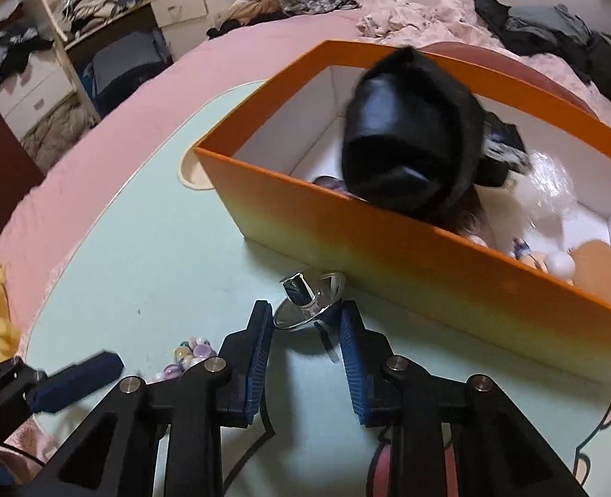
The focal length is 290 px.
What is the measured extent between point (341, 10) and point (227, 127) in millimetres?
1332

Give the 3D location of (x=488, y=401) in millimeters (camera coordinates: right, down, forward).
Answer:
(55, 46, 64)

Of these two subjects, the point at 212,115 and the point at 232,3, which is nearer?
the point at 212,115

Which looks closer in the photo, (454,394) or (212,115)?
(454,394)

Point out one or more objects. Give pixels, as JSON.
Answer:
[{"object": "orange box", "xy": [397, 247]}]

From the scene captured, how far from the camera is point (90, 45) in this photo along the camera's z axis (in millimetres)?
898

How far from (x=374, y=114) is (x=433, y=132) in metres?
0.015

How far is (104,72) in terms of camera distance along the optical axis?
995mm

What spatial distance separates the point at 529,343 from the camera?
9.1 centimetres

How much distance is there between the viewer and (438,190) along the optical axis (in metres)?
0.069

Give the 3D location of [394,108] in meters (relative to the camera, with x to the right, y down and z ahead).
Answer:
(0.022, -0.034, 0.062)

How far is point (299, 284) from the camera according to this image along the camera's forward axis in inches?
4.82

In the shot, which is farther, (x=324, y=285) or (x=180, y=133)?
(x=180, y=133)

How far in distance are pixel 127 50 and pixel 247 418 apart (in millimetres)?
1696

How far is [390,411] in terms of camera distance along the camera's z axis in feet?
0.233

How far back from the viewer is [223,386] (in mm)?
79

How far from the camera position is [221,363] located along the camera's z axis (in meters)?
0.084

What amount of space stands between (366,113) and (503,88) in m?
0.136
